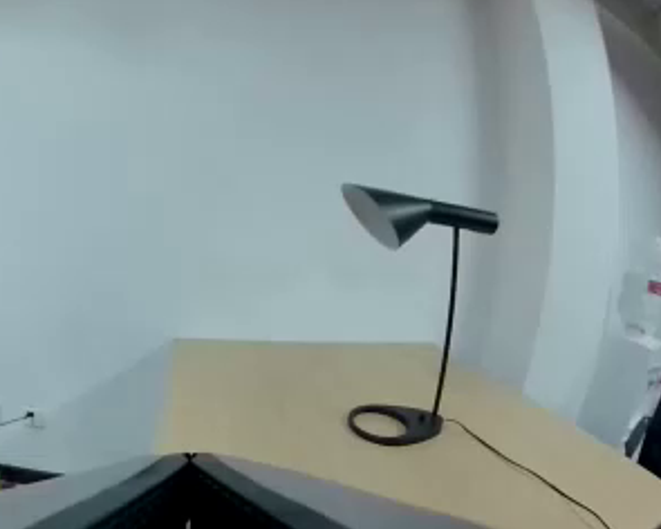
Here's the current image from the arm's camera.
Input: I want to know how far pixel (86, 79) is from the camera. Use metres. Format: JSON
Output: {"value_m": 0.796}
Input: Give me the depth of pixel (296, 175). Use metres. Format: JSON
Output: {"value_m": 1.041}
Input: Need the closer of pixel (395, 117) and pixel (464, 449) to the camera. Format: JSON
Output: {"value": "pixel (464, 449)"}
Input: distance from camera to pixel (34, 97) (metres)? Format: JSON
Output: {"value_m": 0.741}
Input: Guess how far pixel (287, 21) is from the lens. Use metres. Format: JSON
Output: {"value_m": 0.990}
